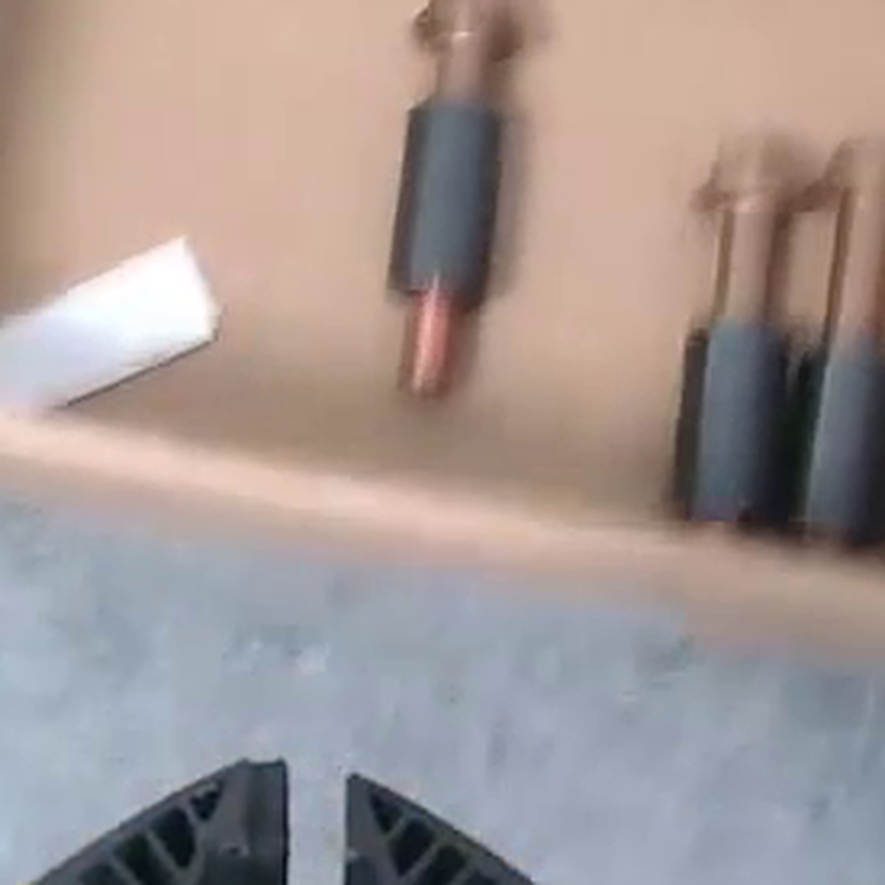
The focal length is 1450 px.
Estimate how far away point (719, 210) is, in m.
0.261
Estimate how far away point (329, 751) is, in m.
0.257
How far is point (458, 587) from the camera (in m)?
0.260
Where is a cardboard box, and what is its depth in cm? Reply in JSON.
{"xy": [65, 33], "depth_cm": 27.0}
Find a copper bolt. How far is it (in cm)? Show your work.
Position in the image: (880, 178)
Edges: (880, 136), (880, 339)
Span in pixels = 339 − 136 = 203 px
Actual span ≈ 3.5 cm
Depth = focal length × actual span ÷ span in pixels = 1450 × 3.5 ÷ 203 = 25.0 cm
